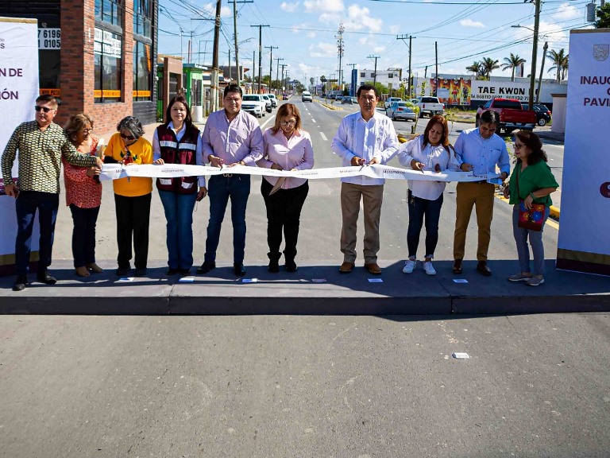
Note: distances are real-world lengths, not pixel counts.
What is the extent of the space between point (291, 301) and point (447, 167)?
2.28 m

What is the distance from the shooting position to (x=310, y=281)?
661 cm

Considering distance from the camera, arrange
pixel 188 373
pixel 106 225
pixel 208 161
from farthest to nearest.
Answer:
pixel 106 225, pixel 208 161, pixel 188 373

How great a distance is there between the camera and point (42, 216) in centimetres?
620

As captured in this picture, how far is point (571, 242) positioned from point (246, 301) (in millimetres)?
3661

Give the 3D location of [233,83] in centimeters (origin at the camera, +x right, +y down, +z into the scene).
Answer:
(-72, -146, 640)

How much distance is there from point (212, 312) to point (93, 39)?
1906cm

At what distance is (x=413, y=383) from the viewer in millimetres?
4579

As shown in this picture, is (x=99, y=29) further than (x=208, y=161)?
Yes

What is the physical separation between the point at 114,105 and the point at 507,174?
71.8 feet

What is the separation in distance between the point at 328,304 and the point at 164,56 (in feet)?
118

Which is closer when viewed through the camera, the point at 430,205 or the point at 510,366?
the point at 510,366

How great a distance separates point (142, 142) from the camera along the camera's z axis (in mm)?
6585

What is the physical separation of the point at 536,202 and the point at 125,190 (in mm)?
4105

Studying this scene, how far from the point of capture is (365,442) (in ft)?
12.4

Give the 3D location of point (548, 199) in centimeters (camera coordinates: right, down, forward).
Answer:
(245, -30, 649)

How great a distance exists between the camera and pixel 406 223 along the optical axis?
34.6ft

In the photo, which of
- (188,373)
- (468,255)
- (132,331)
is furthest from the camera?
(468,255)

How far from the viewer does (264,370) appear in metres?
4.75

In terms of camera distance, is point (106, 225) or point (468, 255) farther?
point (106, 225)

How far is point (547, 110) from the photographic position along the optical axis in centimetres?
5058

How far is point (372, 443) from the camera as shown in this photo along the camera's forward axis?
12.4 ft

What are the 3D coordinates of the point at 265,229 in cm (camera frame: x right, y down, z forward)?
(-61, 1, 993)
